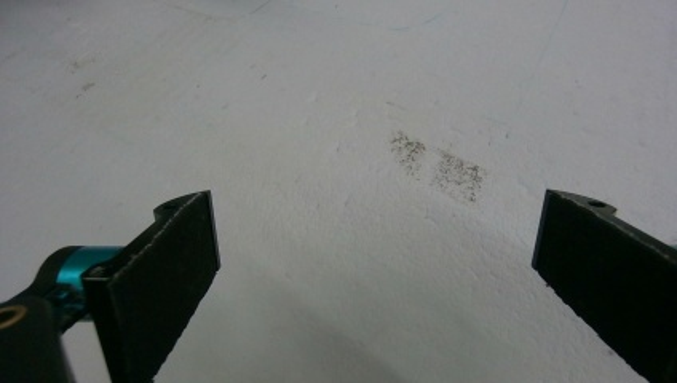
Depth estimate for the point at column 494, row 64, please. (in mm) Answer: About 205 mm from the camera.
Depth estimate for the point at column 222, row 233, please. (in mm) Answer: About 165 mm from the camera.
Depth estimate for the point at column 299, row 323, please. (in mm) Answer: About 140 mm from the camera.
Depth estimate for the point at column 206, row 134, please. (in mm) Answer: About 201 mm from the camera.
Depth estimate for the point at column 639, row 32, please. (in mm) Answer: About 207 mm from the camera.
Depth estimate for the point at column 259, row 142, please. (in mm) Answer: About 193 mm from the camera.
